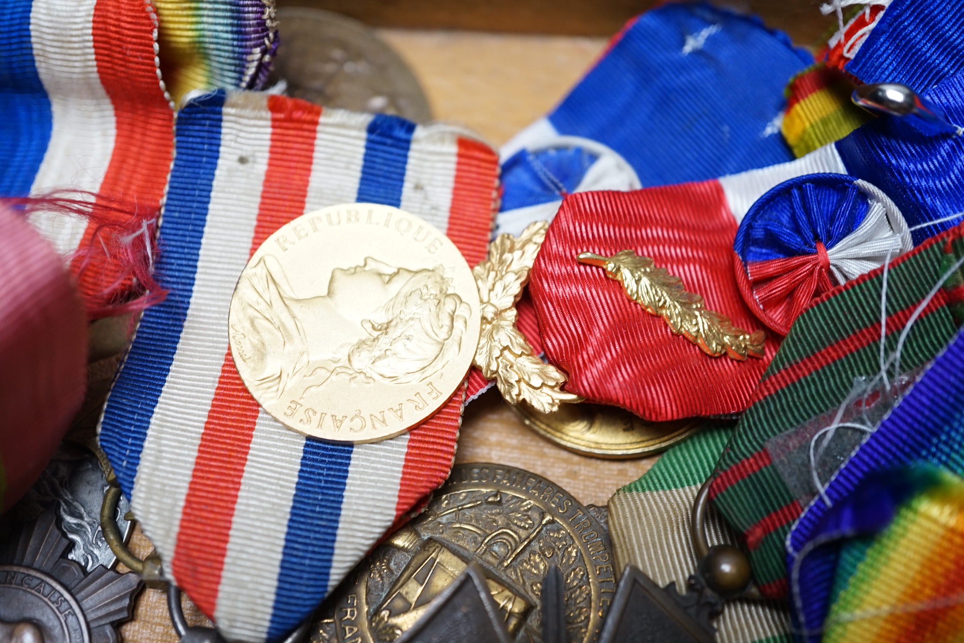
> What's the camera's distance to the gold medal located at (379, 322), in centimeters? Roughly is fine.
11
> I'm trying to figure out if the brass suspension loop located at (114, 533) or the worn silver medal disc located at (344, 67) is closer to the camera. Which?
brass suspension loop
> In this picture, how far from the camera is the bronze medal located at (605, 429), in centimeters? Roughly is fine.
12
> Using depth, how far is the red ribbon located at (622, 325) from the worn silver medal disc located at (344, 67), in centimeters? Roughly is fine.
6
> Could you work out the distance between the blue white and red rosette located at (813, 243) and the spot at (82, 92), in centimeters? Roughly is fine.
9
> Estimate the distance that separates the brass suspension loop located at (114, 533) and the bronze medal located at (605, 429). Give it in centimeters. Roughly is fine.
6
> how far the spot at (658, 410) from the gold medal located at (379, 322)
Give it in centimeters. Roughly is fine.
3
